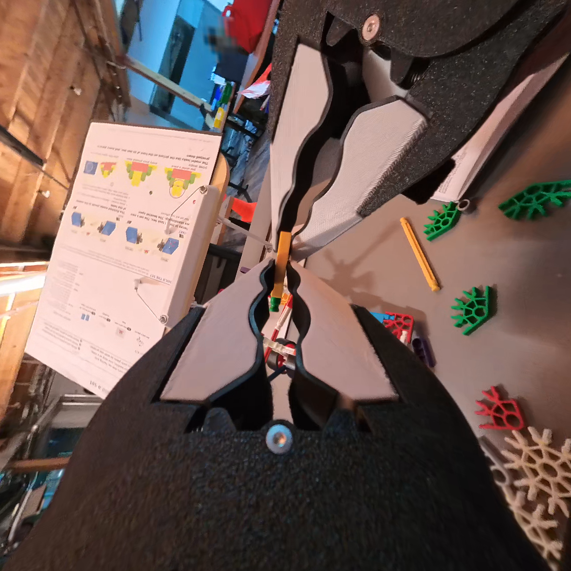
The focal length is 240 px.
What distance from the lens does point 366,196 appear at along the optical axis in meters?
0.105

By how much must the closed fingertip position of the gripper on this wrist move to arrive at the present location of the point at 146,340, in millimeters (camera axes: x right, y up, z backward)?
(-209, -99, -209)

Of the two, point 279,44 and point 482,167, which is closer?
point 279,44

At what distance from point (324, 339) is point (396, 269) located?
0.191m

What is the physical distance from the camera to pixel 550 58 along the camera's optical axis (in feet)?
0.284

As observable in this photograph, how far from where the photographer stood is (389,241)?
10.10 inches

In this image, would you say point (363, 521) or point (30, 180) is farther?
point (30, 180)

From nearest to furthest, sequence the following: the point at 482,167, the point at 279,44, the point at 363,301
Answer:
the point at 279,44
the point at 482,167
the point at 363,301

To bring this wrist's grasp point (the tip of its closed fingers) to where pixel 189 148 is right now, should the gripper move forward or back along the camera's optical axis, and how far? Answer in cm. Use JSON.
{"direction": "forward", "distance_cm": 21.7}

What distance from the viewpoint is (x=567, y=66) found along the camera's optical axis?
6.44 inches

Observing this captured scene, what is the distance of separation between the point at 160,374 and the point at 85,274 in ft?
1.495

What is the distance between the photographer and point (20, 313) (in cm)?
457.0

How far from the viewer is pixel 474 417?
6.24 inches

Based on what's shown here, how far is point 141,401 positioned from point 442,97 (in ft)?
0.420

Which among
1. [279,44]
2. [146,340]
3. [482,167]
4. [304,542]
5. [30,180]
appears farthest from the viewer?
[30,180]

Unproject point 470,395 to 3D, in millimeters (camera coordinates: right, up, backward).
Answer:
(126, -75, -164)

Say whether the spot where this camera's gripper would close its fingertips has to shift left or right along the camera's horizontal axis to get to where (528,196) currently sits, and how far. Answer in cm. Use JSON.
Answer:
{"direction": "right", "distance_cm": 16.1}

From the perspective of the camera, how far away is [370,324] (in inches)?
3.41

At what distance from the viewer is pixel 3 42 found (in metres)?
3.148

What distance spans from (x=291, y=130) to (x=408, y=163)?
58mm

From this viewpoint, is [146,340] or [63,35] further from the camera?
[63,35]

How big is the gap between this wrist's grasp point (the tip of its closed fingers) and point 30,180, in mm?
6231

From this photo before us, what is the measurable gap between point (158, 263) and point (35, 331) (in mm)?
286

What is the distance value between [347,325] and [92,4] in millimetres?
7412

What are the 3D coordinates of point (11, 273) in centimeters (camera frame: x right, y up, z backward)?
(-412.6, 18.1, -360.3)

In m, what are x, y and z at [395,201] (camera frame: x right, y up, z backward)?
(0.121, 0.093, -0.264)

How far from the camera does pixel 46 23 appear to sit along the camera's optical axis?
3.779m
